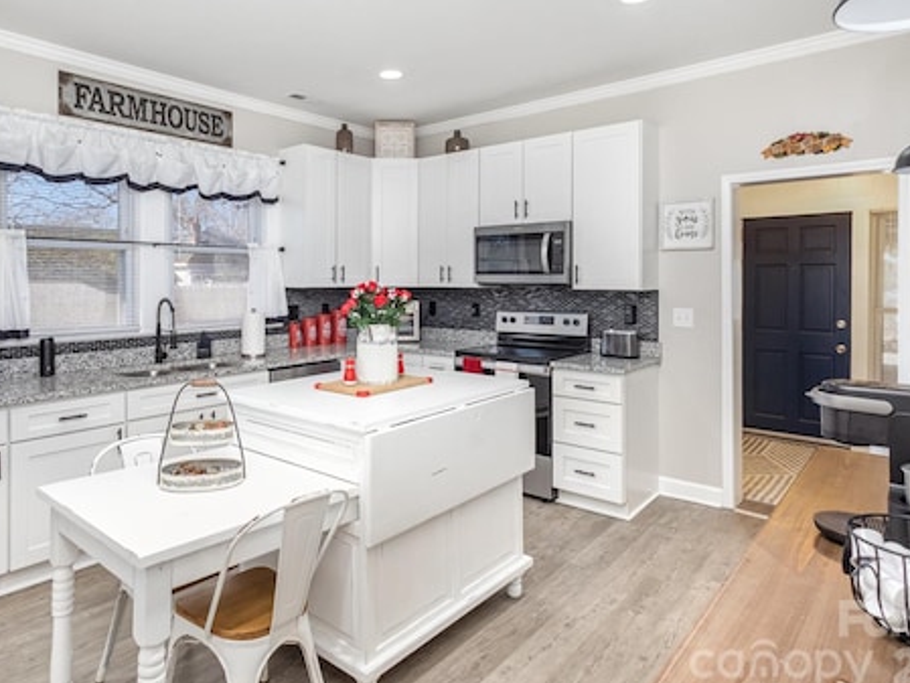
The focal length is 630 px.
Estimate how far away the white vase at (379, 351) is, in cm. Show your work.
Edge pixels: (377, 324), (377, 385)
Physical span: about 25.8 cm
Apparent span = 385 - 324 = 61 px
Depth = focal length * physical span / apparent span = 630 * 25.8 / 61 = 266.5 cm
